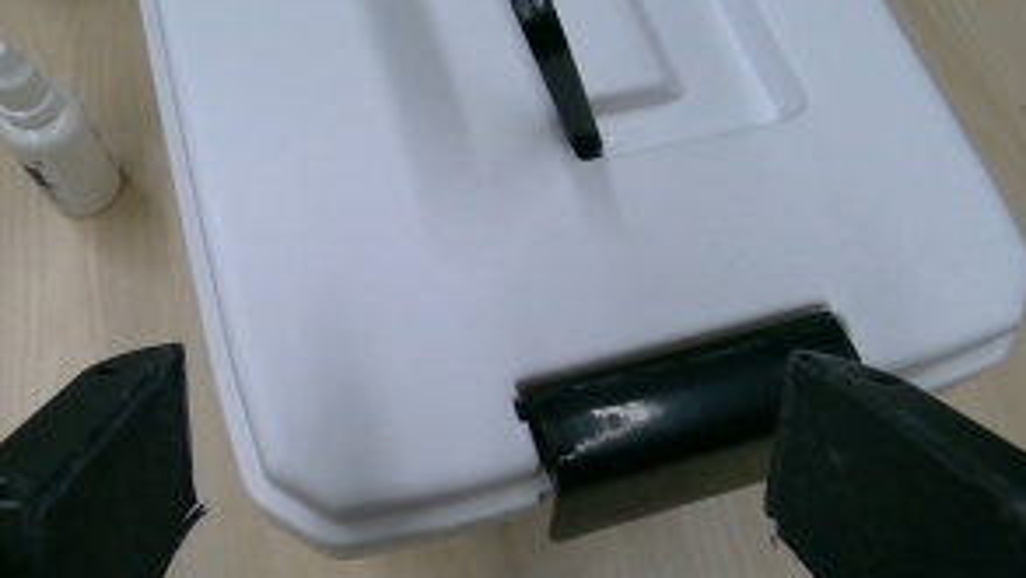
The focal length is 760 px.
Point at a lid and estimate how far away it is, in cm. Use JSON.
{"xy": [505, 187], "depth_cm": 16.3}
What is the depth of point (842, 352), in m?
0.154
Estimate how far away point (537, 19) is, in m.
0.157
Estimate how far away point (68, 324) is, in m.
0.302
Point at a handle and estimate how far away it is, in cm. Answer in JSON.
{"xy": [541, 22], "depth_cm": 15.7}
